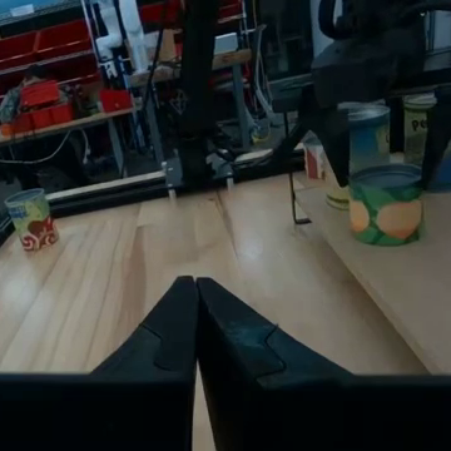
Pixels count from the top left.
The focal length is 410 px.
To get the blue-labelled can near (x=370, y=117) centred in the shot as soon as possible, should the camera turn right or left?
right

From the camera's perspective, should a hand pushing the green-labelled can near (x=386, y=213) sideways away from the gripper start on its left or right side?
left

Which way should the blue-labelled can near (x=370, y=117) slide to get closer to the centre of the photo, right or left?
left

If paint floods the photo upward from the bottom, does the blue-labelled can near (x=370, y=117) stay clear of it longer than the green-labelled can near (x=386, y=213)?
yes

